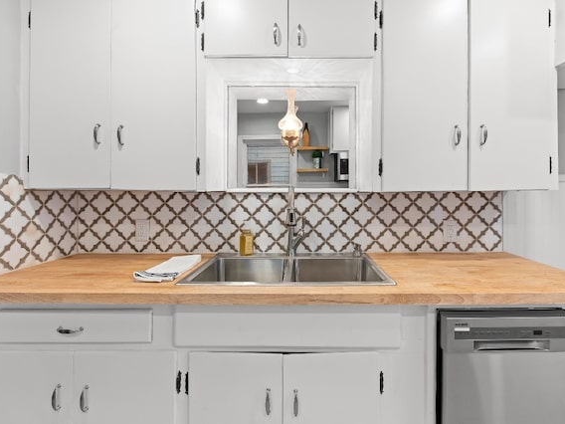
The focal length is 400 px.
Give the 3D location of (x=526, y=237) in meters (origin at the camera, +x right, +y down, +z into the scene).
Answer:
(1.26, 0.13, 2.08)

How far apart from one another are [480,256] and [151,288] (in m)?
1.55

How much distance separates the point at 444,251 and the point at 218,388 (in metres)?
1.36

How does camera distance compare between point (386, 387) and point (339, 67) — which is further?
point (339, 67)

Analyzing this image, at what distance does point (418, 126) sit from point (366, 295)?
0.85 m

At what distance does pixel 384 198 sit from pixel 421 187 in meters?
0.35

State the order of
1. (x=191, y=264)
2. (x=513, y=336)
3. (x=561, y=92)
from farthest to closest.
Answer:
(x=561, y=92)
(x=191, y=264)
(x=513, y=336)

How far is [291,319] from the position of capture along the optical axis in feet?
4.35

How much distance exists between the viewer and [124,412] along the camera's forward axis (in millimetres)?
1333

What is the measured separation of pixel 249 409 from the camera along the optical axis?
1323 mm

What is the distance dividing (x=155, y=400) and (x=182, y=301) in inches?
13.8

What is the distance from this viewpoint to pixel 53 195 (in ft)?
6.40

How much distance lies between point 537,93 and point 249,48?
125 centimetres

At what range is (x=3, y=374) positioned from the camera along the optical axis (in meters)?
1.33

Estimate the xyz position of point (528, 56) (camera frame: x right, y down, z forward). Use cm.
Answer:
(105, -67, 173)

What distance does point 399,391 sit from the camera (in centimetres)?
135

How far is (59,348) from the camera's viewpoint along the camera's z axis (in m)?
1.34

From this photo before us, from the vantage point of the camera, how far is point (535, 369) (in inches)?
51.0

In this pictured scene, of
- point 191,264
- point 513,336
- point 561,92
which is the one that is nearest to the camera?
point 513,336

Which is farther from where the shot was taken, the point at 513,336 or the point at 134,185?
the point at 134,185

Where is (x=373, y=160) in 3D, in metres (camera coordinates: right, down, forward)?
(0.41, -0.23, 1.80)

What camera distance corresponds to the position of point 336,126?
203 centimetres

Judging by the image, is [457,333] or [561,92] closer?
[457,333]
